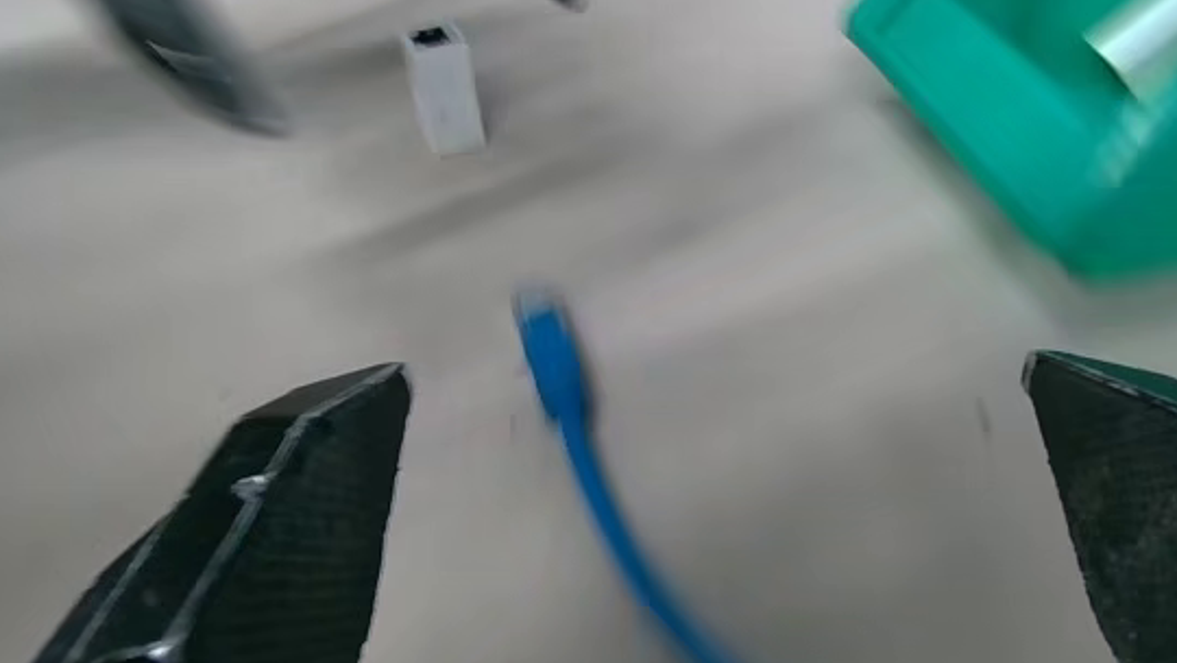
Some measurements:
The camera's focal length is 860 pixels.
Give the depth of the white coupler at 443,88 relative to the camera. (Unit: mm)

about 254 mm

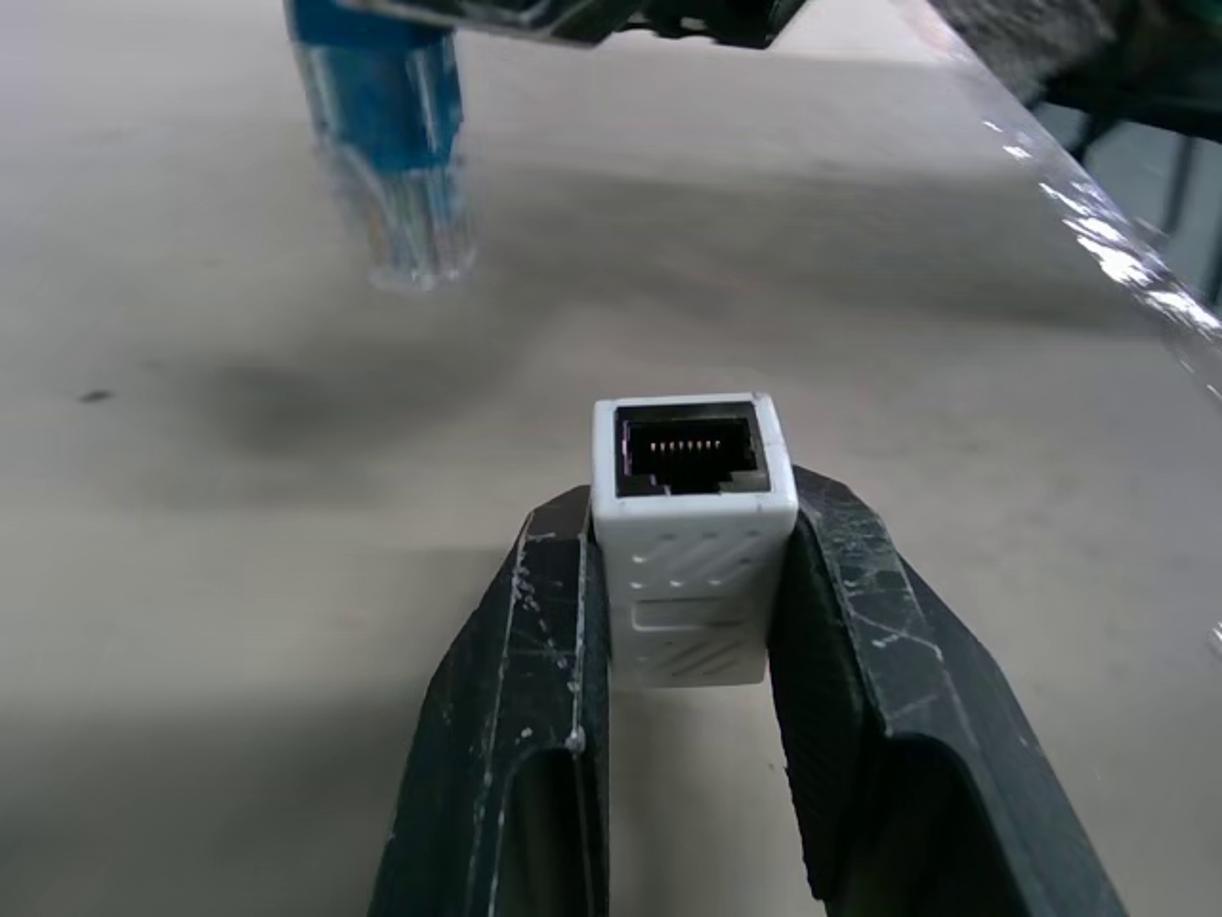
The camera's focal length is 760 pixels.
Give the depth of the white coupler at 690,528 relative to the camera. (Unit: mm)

about 77 mm

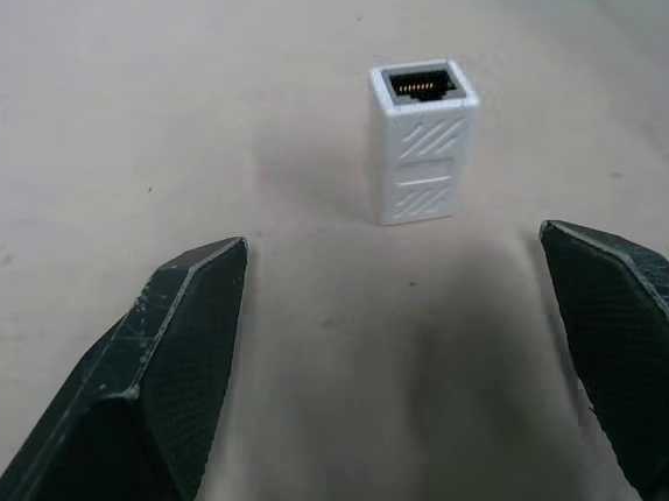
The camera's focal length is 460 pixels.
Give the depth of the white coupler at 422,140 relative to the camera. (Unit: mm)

about 97 mm

